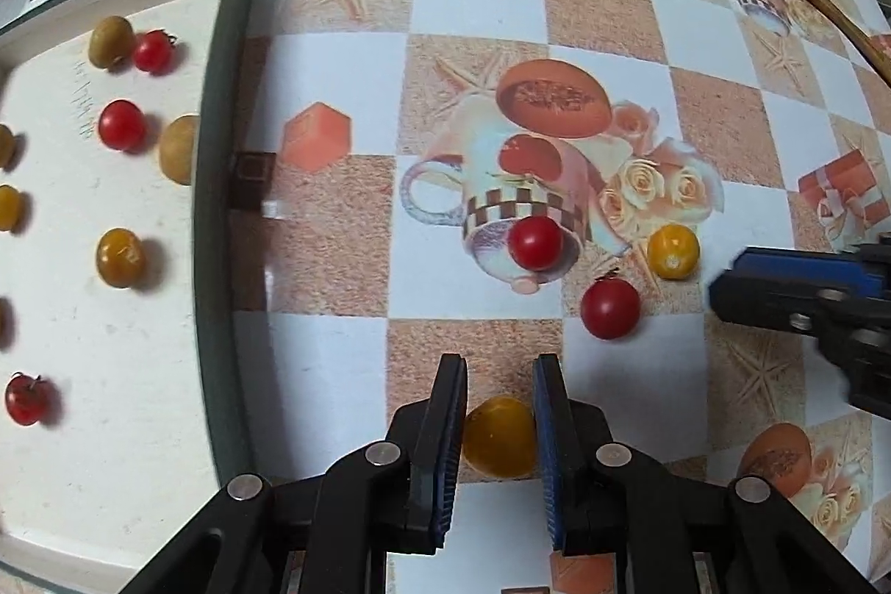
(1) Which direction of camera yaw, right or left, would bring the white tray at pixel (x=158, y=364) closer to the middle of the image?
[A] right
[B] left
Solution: B
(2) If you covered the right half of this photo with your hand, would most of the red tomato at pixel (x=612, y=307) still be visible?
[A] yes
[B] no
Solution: B
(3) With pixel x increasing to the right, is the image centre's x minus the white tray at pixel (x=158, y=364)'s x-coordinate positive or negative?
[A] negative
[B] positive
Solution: B
